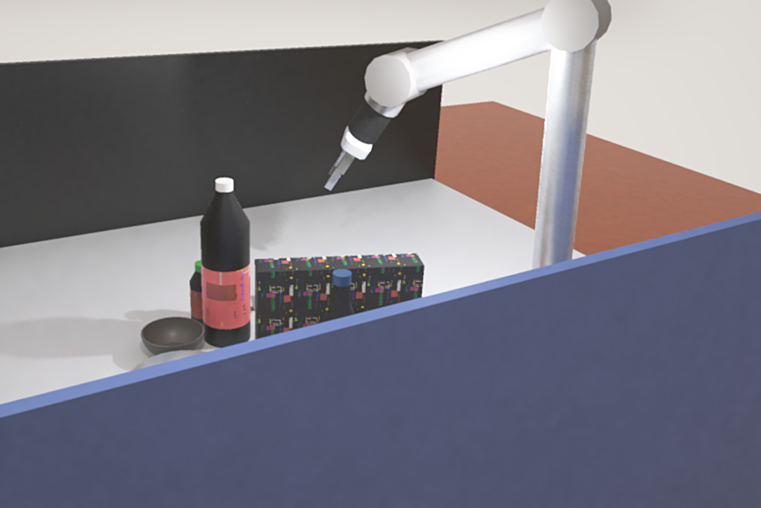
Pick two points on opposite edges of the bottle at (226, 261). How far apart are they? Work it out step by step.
Real size: about 8.5 cm
Edges: (202, 263), (250, 261)
Apparent size = sqrt((250 - 202)^2 + (263 - 261)^2) = 48 px
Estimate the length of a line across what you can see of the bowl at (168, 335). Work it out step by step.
Real size: about 11.1 cm
Edges: (142, 339), (204, 330)
Apparent size = sqrt((204 - 142)^2 + (339 - 330)^2) = 63 px
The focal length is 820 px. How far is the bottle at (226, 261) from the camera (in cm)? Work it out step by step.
Depth = focal length * real size / apparent size = 820 * 8.5 / 48 = 145.2 cm
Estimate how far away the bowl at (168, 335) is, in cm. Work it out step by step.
Depth = focal length * real size / apparent size = 820 * 11.1 / 63 = 144.5 cm
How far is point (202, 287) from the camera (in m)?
1.500
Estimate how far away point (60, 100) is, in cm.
182.0
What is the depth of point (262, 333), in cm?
143.8
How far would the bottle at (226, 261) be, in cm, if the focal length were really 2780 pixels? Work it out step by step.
Depth = focal length * real size / apparent size = 2780 * 8.5 / 48 = 492.3 cm
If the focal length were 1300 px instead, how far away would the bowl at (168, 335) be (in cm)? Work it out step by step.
Depth = focal length * real size / apparent size = 1300 * 11.1 / 63 = 229.0 cm
